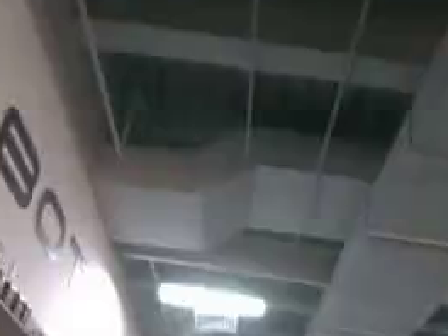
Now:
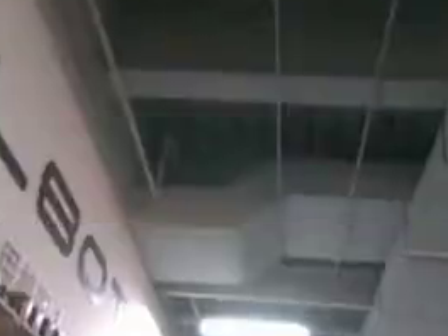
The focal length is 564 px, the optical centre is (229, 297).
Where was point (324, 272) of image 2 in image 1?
[285, 246]
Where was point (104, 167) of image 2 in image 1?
[69, 119]
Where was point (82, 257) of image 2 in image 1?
[40, 209]
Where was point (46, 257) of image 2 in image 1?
[2, 206]
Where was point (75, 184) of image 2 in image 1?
[37, 133]
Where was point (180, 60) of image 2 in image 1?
[155, 14]
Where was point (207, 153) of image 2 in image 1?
[177, 115]
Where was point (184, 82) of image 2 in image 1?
[157, 38]
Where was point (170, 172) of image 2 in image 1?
[136, 131]
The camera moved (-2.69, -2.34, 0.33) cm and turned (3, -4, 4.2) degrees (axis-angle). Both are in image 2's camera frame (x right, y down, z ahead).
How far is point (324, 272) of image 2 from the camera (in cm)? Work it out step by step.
In image 1: (285, 246)
Lens distortion: small
Without the rotation = (285, 246) rotated by (-3, 4, -4.2) degrees = (322, 270)
Parallax in x = 322 − 324 = -2 px, too small to triangulate
Depth ≈ 595.1 cm
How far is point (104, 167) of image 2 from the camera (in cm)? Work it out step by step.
In image 1: (69, 119)
Lens distortion: small
Without the rotation = (69, 119) rotated by (-3, 4, -4.2) degrees = (102, 164)
Parallax in y = 164 − 167 = -3 px, too small to triangulate
Depth ≈ 427.4 cm
